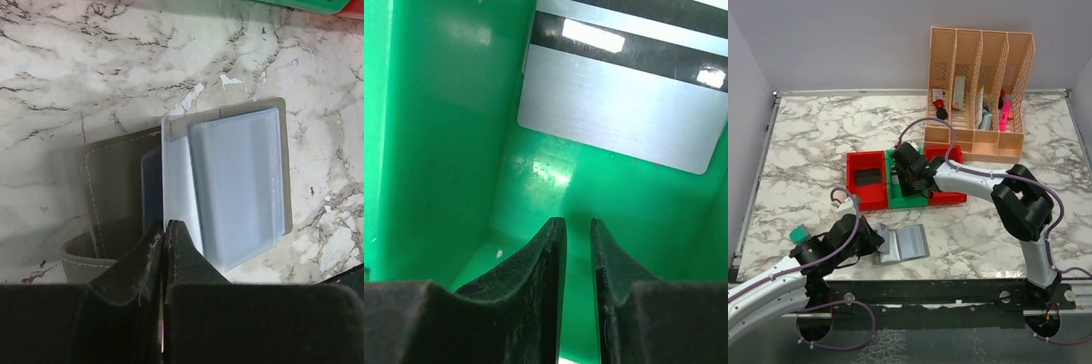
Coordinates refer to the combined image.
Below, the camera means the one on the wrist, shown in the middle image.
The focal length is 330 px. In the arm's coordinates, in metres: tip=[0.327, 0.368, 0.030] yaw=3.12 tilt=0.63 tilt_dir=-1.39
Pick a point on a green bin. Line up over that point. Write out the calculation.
Green bin: at (417, 151)
Spot straight below the gripper: (579, 221)
Offset right in the image ≈ -0.031 m
Offset up in the image ≈ 0.043 m
Image right, in the arm's axes = (cos(yaw), sin(yaw)) = (cos(3.12), sin(3.12)) = (-1.000, 0.022)
Image up, in the arm's axes = (-sin(yaw), cos(yaw)) = (-0.022, -1.000)
Move = offset right × image right + offset up × image up = -0.031 × (-1.000, 0.022) + 0.043 × (-0.022, -1.000) = (0.030, -0.044) m
Target = tip + move = (0.327, 0.368) + (0.030, -0.044) = (0.357, 0.324) m
Length of the move = √(0.030² + (-0.044)²) = 0.053 m
Lined up before moving (within 0.02 m)? 0.053 ≥ 0.02, so no
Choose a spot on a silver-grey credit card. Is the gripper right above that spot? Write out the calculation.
Silver-grey credit card: at (622, 106)
Spot straight below the gripper: (579, 221)
Offset right in the image ≈ 0.020 m
Offset up in the image ≈ 0.052 m
Image right, in the arm's axes = (cos(yaw), sin(yaw)) = (cos(3.12), sin(3.12)) = (-1.000, 0.022)
Image up, in the arm's axes = (-sin(yaw), cos(yaw)) = (-0.022, -1.000)
Move = offset right × image right + offset up × image up = 0.020 × (-1.000, 0.022) + 0.052 × (-0.022, -1.000) = (-0.021, -0.052) m
Target = tip + move = (0.327, 0.368) + (-0.021, -0.052) = (0.306, 0.316) m
Length of the move = √((-0.021)² + (-0.052)²) = 0.056 m
Lined up (within 0.02 m)? 0.056 ≥ 0.02, so no
